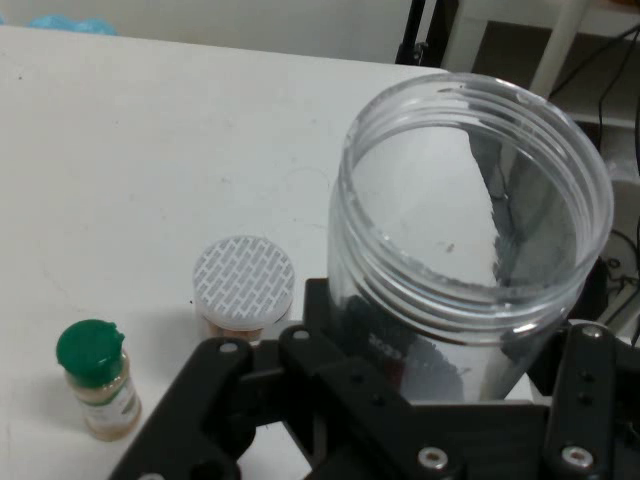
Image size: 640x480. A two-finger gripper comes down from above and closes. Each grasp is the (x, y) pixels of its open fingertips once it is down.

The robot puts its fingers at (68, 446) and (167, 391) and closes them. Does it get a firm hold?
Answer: No

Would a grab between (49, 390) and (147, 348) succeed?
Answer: Yes

